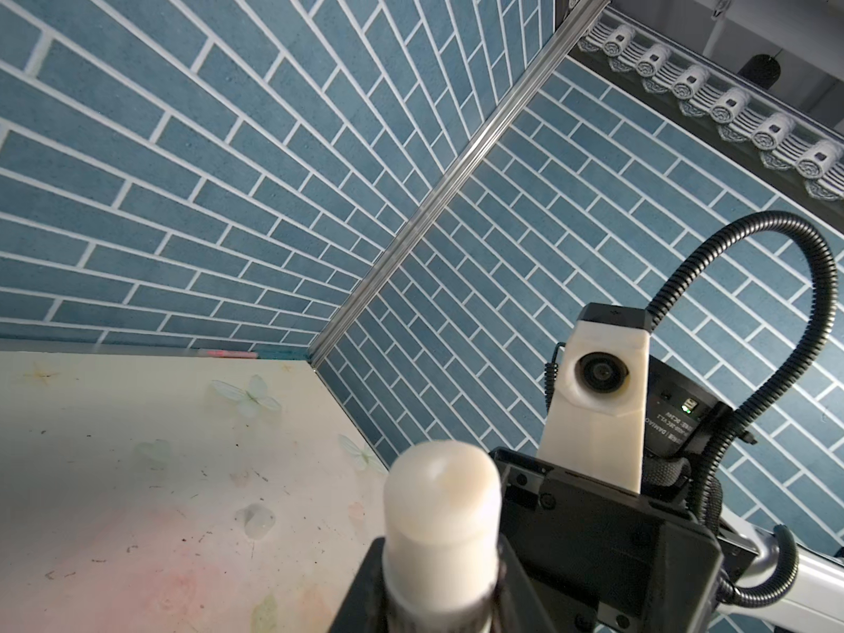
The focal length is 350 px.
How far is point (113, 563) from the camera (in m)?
0.319
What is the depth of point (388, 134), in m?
0.586
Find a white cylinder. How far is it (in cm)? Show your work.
Position in the image: (444, 489)
Edges: (385, 534), (497, 537)
Apparent span = √((497 - 385)² + (537 - 534)²) = 112 px
True span ≈ 2.1 cm
Distance from the camera = focal length · true span / apparent span = 350 · 2.1 / 112 = 6.6 cm
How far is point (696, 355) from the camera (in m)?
0.618
